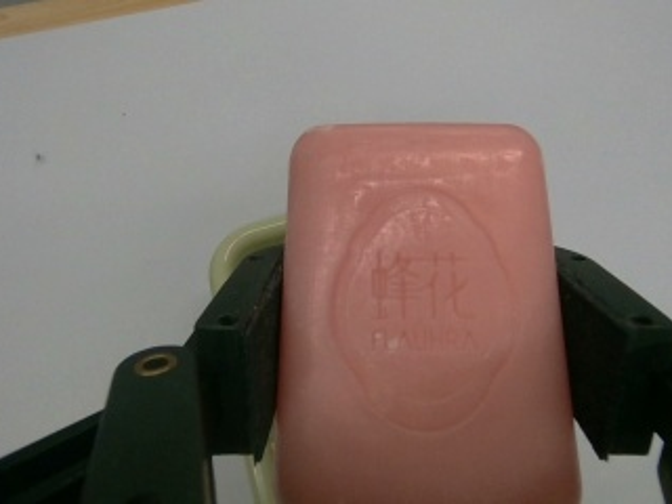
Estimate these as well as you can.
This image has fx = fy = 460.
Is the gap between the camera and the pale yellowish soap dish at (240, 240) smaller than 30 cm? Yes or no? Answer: Yes
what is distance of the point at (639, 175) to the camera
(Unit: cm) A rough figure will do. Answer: I'd estimate 22 cm.
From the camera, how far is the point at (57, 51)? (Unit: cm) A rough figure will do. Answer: The point at (57, 51) sits about 28 cm away.
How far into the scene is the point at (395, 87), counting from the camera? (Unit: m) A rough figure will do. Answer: It's about 0.26 m away.
